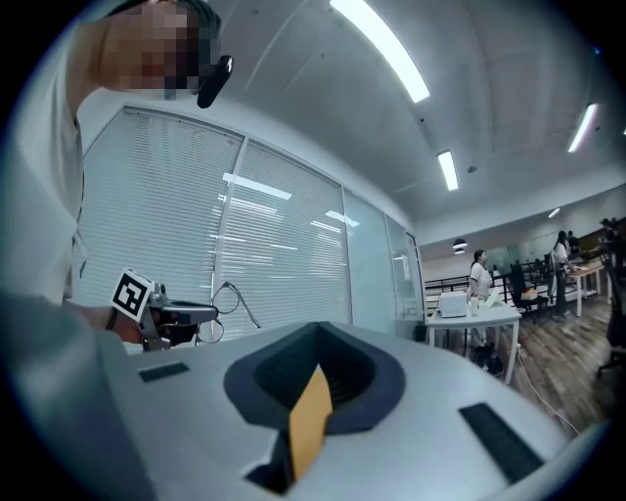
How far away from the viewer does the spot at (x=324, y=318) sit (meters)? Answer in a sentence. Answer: The spot at (x=324, y=318) has a depth from the camera of 1.084 meters.
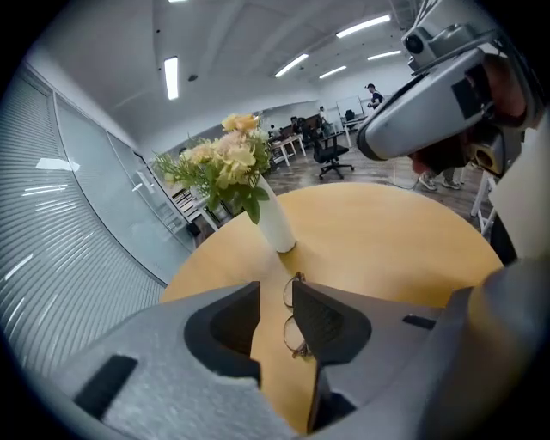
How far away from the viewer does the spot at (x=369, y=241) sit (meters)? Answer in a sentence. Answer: The spot at (x=369, y=241) has a depth from the camera of 0.252 meters.
